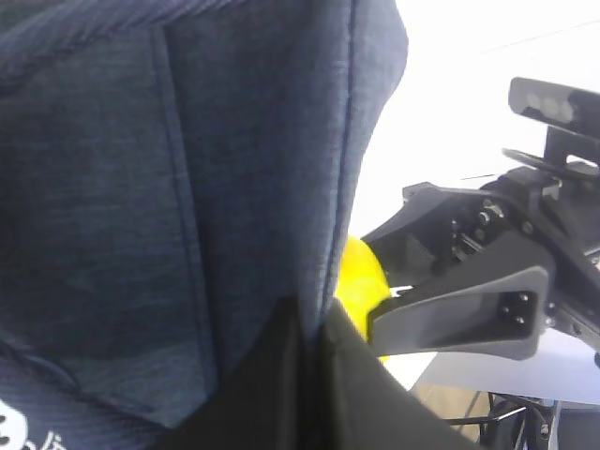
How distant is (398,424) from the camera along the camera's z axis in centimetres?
6.7

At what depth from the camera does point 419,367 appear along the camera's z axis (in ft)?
2.097

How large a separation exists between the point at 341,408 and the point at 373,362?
16mm

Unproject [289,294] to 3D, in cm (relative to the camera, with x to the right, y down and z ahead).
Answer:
(-0.3, 2.3, 12.5)

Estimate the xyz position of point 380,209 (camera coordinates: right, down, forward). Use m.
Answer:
(0.099, 0.000, 0.572)

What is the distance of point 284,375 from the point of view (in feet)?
0.268

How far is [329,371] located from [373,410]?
0.57 inches

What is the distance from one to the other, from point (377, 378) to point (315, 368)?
0.021 metres

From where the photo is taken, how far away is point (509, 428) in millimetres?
1722

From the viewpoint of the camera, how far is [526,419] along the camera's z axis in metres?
1.698

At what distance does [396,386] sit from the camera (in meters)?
0.078

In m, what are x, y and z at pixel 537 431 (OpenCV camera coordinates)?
(0.816, 0.763, 1.598)

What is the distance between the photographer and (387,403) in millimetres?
72

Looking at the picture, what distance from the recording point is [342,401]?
0.073 m

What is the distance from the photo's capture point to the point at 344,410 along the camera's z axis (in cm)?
7.0
